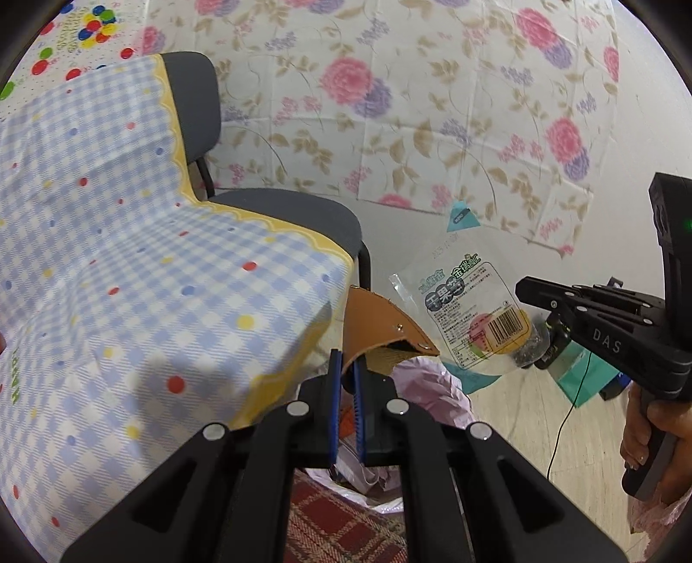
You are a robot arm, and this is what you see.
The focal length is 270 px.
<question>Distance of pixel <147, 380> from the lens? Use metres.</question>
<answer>around 0.161 m</answer>
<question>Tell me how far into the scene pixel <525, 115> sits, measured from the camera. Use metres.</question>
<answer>around 0.372 m</answer>
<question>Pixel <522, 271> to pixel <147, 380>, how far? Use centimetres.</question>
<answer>around 78.7 cm</answer>
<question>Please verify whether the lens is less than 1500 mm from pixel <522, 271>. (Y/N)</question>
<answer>Y</answer>
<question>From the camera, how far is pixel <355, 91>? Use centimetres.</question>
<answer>around 43.3 cm</answer>
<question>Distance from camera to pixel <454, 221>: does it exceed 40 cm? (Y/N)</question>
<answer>N</answer>
